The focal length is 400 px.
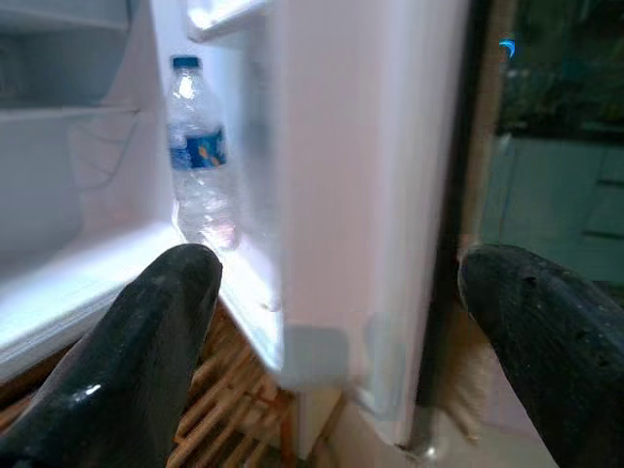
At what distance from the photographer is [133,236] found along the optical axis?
1.798 feet

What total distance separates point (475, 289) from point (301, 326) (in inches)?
4.83

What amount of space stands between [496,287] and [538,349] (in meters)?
0.02

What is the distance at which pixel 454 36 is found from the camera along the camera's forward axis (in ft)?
0.46

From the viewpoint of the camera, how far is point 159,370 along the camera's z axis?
2.60 inches

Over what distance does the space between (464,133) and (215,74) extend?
278mm

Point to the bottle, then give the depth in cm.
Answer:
[201, 157], 36.6 cm

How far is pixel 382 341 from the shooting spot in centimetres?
19.1

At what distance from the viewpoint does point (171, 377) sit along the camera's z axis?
2.79 inches

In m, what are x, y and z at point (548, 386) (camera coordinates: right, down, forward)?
(0.043, 0.028, 0.070)

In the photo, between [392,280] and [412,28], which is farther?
[392,280]

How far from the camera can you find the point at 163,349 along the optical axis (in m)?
0.07

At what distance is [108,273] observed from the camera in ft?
1.51

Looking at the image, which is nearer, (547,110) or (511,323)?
(511,323)

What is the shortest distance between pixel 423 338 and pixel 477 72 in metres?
0.12

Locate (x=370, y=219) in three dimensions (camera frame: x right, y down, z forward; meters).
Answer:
(0.027, -0.005, 0.178)

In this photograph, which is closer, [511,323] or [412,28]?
[511,323]

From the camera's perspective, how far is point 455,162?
15.9 cm
